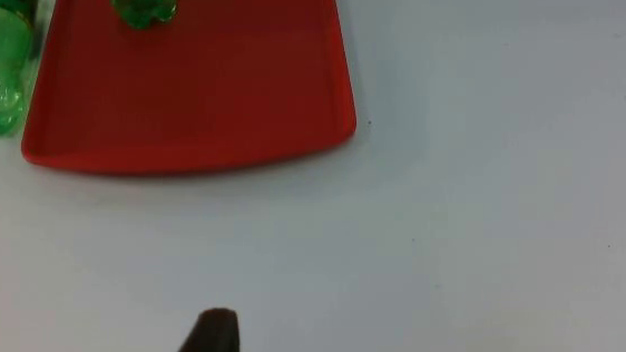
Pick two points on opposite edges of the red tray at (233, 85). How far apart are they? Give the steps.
True size ~ 25.5 cm
Opposite edges: (48, 39), (338, 19)
Apparent size = sqrt((338 - 48)**2 + (39 - 19)**2) = 291 px
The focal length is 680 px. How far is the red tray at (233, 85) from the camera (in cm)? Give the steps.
Depth = focal length * true size / apparent size = 680 * 25.5 / 291 = 59.6 cm
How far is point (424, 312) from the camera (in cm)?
42.0
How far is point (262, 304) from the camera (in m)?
0.430
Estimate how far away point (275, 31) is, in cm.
60.0
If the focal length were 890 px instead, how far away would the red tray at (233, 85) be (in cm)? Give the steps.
Depth = focal length * true size / apparent size = 890 * 25.5 / 291 = 78.0 cm
